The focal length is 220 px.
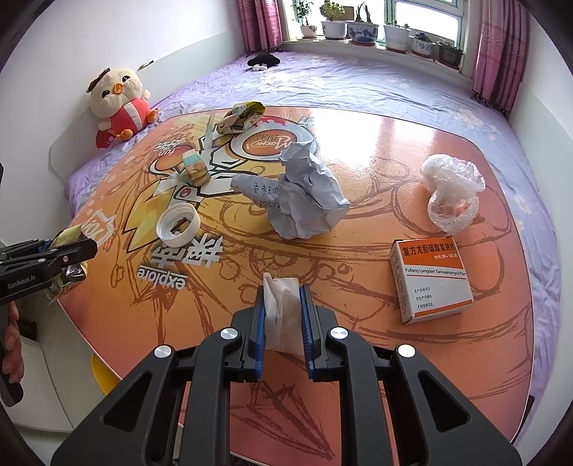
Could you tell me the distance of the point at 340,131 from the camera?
235 millimetres

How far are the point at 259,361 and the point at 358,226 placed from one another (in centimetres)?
12.0

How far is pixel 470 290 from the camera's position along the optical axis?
0.099 m

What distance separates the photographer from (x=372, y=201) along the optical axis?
0.168 metres

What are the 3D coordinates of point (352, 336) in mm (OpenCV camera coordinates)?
(24, 36, 70)

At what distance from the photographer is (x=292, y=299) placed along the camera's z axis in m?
0.106

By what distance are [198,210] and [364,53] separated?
169.8 centimetres

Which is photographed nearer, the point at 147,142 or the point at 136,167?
the point at 136,167

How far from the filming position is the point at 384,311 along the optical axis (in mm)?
119

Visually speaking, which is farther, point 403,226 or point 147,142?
point 147,142

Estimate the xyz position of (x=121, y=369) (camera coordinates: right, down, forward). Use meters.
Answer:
(-0.124, 0.100, 0.108)

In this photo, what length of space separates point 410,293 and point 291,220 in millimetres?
87

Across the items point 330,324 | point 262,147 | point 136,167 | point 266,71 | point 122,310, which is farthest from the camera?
point 266,71

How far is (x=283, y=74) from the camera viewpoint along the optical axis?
1083 mm

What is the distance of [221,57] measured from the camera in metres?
1.249

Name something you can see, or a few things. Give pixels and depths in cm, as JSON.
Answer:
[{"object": "plastic bag", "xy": [451, 194], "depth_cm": 12.3}, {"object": "medicine box", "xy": [432, 280], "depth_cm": 10.8}, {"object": "white tissue", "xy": [281, 312], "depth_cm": 10.2}]

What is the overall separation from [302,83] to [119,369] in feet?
4.173

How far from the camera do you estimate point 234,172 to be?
0.209 m
